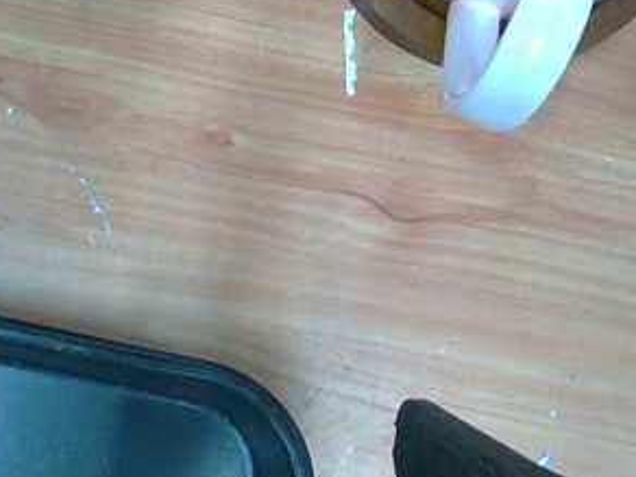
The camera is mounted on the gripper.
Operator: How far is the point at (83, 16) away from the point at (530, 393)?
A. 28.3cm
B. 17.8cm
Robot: B. 17.8cm
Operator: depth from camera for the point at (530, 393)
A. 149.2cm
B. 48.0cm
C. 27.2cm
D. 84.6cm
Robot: C. 27.2cm
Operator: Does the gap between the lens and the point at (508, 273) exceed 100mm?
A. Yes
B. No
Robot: A. Yes
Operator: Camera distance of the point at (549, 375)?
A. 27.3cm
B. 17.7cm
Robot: A. 27.3cm
